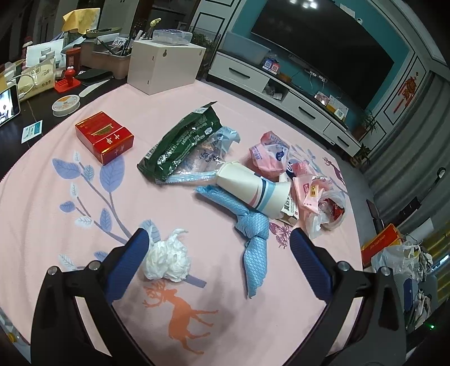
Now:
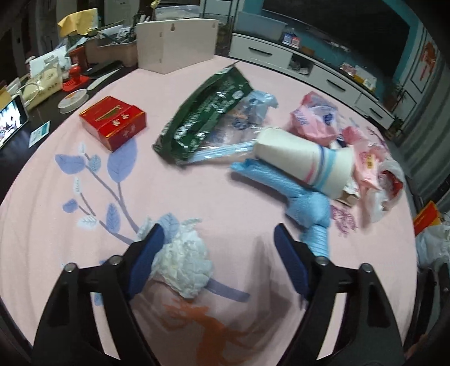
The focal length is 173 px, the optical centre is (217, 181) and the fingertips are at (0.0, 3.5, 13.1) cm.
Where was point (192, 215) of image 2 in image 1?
[167, 223]
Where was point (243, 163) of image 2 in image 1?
[206, 187]
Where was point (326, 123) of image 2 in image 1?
[278, 159]
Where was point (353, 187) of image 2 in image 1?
[294, 210]
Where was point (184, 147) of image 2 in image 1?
[163, 171]
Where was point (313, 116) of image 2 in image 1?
[267, 152]
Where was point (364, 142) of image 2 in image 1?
[308, 176]
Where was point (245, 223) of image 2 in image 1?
[205, 231]
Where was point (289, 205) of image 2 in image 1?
[237, 221]
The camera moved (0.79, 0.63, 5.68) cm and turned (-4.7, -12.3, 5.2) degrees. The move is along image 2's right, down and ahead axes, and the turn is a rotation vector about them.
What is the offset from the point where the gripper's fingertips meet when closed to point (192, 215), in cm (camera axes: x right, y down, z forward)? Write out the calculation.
Match in image 1: (167, 223)
Lens distortion: too large to triangulate
Estimated depth ≈ 14.3 cm
Right of the camera = (x - centre x) × depth / focal length = (192 - 217) × 14.3 / 173 = -2.1 cm
Down from the camera = (y - centre y) × depth / focal length = (215 - 181) × 14.3 / 173 = 2.8 cm
Offset = (right, down, depth) - fingertips = (-2.1, 2.8, 14.3) - (0.0, 3.5, 13.1) = (-2.1, -0.7, 1.2) cm
Between the fingers? maybe
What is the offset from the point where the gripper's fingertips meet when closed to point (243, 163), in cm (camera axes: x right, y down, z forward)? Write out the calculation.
Match in image 1: (206, 187)
Lens distortion: small
With the camera's turn undone = (206, 187) rotated by (4.7, 12.3, -5.2) degrees = (243, 172)
Disparity in y = 172 - 163 = 9 px, too small to triangulate
Estimated depth ≈ 16.3 cm
Right of the camera = (x - centre x) × depth / focal length = (243 - 217) × 16.3 / 173 = 2.4 cm
Down from the camera = (y - centre y) × depth / focal length = (163 - 181) × 16.3 / 173 = -1.7 cm
Offset = (right, down, depth) - fingertips = (2.4, -1.7, 16.3) - (0.0, 3.5, 13.1) = (2.4, -5.2, 3.2) cm
Between the fingers? no
